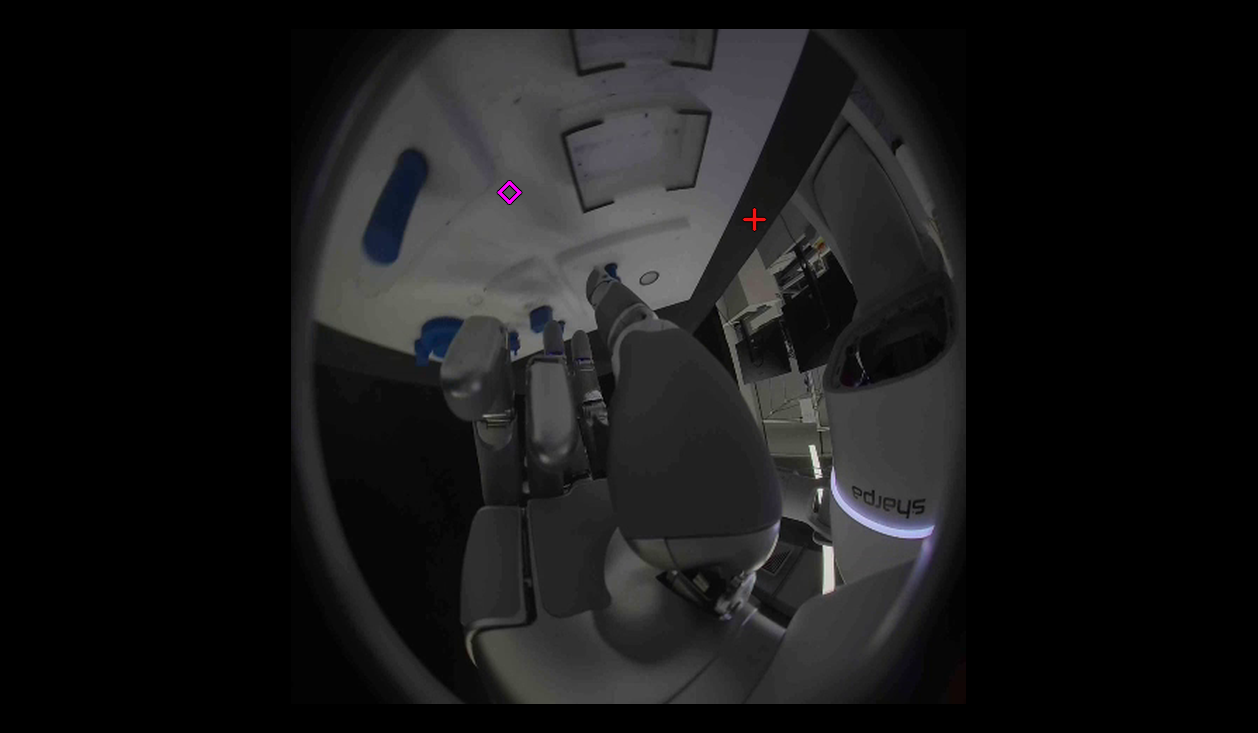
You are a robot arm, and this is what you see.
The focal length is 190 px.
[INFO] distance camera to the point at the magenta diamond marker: 7.7 cm
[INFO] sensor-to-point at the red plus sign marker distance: 15.3 cm
